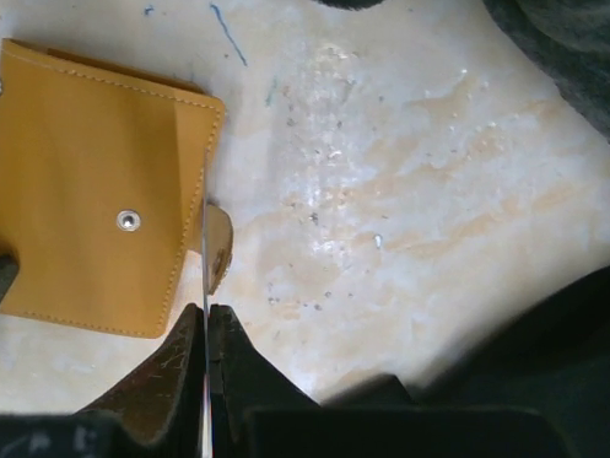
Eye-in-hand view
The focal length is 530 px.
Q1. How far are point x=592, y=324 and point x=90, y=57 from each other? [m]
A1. That's roughly 0.231 m.

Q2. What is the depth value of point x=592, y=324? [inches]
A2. I'd say 9.6 in.

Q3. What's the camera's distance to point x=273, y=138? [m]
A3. The depth is 0.207 m.

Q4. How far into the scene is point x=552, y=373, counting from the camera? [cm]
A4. Somewhere near 23.4 cm.

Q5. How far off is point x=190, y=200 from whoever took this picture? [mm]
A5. Point x=190, y=200 sits about 195 mm away.

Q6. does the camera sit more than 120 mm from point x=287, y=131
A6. yes

